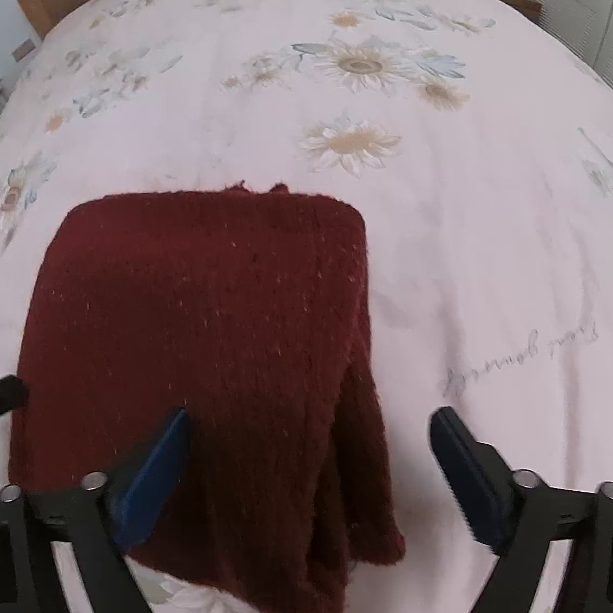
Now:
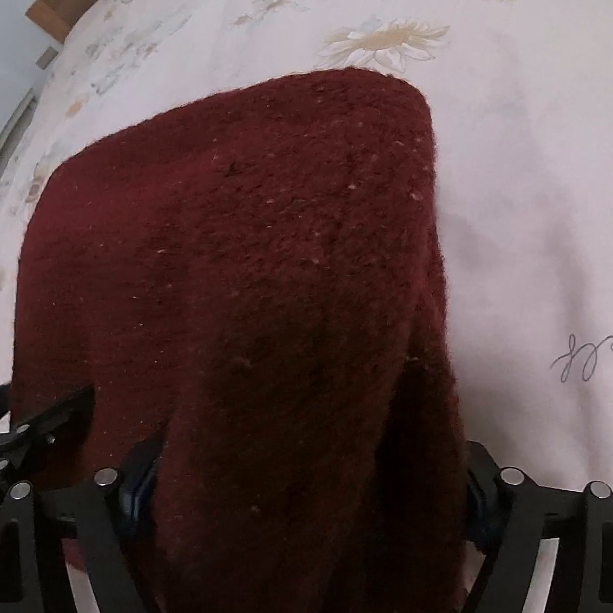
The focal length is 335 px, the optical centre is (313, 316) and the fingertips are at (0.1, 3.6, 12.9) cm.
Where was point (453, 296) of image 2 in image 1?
[375, 342]
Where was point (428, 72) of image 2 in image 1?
[378, 179]
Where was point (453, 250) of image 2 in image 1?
[377, 313]
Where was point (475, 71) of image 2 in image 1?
[412, 181]
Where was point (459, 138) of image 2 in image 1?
[390, 236]
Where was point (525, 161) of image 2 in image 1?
[432, 255]
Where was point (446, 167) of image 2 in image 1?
[377, 257]
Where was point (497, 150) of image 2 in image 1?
[414, 247]
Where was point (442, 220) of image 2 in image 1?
[371, 295]
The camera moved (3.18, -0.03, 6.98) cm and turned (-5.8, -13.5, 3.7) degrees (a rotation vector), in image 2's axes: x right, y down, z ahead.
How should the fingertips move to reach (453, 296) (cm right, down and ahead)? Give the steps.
In image 1: (375, 342)
Lens distortion: small
With the camera's turn undone = (375, 342) rotated by (5.8, 13.5, -3.7) degrees = (462, 302)
Parallax in x = 462 - 453 = 9 px, too small to triangulate
Estimated depth ≈ 11.4 cm
Right of the camera ≈ 5.0 cm
Down from the camera ≈ -0.7 cm
Offset = (right, down, depth) - fingertips = (5.0, -0.7, 11.4) - (0.1, 3.6, 12.9) = (4.9, -4.3, -1.5) cm
Is that point where the fingertips would close? no
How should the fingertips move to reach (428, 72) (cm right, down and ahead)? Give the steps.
In image 1: (378, 179)
Lens distortion: too large to triangulate
Estimated depth ≈ 13.9 cm
Right of the camera ≈ 6.2 cm
Down from the camera ≈ -13.3 cm
Offset = (right, down, depth) - fingertips = (6.2, -13.3, 13.9) - (0.1, 3.6, 12.9) = (6.1, -16.9, 1.0) cm
Is that point where the fingertips would close? no
